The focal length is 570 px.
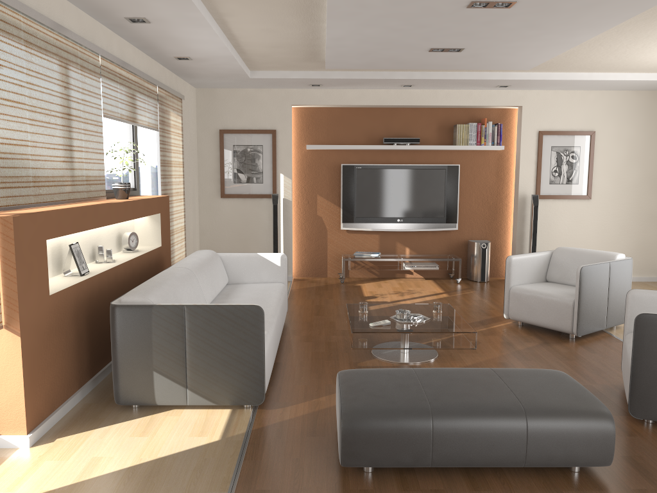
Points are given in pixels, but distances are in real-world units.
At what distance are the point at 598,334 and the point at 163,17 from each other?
14.6 feet

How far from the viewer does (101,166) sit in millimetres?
4151

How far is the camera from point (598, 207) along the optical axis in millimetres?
7564

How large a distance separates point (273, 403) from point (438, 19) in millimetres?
2870

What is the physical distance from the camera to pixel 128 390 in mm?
3357

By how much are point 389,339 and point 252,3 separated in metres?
2.61

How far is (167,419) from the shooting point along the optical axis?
10.8ft

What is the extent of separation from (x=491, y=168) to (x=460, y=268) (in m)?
1.45

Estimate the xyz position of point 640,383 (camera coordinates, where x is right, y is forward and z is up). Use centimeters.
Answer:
(175, 319, -77)

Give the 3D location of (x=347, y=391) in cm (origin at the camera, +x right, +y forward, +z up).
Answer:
(9, 284, -72)

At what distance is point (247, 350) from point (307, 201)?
4.60 meters

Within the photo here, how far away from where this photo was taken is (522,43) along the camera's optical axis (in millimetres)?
4790

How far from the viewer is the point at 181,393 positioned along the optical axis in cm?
336

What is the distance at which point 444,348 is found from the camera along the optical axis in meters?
4.08

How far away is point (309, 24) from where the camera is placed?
4495mm

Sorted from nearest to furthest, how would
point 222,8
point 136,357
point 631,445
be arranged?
point 631,445 → point 136,357 → point 222,8

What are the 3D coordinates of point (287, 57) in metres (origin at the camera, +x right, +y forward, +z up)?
(-0.42, 5.77, 1.92)

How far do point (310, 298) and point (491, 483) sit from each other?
405cm

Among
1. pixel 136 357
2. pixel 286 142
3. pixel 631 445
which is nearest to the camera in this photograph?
pixel 631 445

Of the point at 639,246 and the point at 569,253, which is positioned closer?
the point at 569,253

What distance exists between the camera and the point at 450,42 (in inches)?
187

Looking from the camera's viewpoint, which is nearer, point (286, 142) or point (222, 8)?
point (222, 8)

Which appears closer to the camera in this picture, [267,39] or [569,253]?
[267,39]
